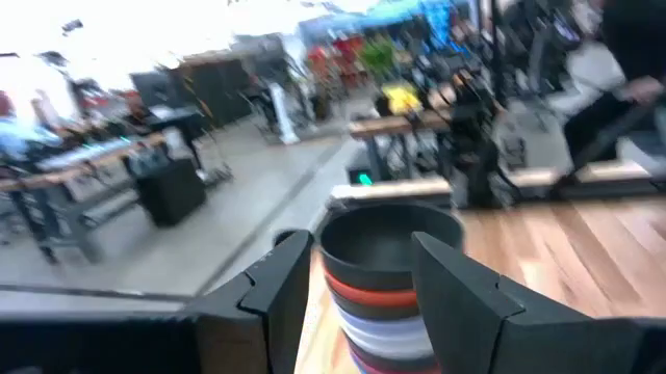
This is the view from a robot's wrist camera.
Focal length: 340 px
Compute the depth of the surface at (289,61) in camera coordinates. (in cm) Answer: about 537.0 cm
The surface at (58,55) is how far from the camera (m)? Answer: about 3.931 m
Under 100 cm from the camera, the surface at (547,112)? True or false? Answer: true
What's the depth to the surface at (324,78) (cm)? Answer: about 551.2 cm
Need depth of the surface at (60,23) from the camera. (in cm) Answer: about 387.8 cm
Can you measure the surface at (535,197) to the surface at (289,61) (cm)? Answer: about 519.2 cm
